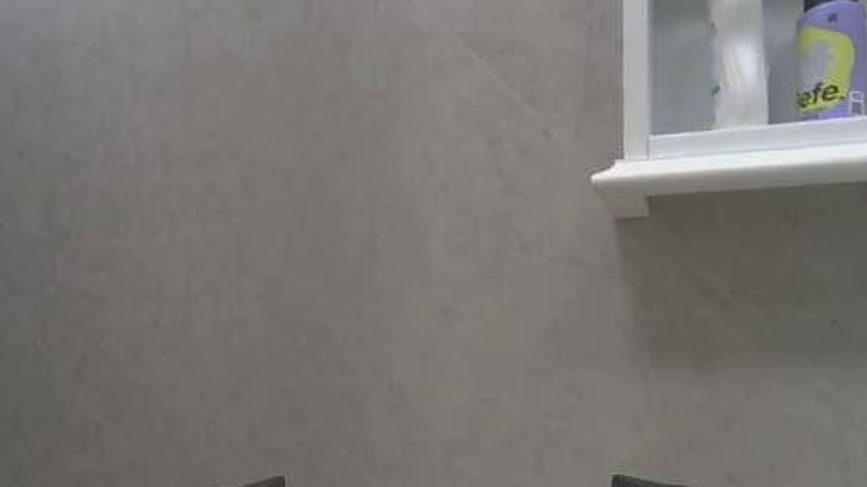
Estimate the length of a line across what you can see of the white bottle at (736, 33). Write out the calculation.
True span ≈ 3.4 cm
Endpoints: (713, 34), (763, 32)
Span in pixels = √((763 - 713)² + (34 - 32)²) = 50 px
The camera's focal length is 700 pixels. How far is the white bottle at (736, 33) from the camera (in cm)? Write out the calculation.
Distance from the camera = focal length × true span / span in pixels = 700 × 3.4 / 50 = 47.6 cm
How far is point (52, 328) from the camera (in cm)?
86.2
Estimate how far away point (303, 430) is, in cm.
72.4
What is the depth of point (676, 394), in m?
0.588
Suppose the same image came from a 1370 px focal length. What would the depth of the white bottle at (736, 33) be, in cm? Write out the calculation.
Distance from the camera = focal length × true span / span in pixels = 1370 × 3.4 / 50 = 93.2 cm
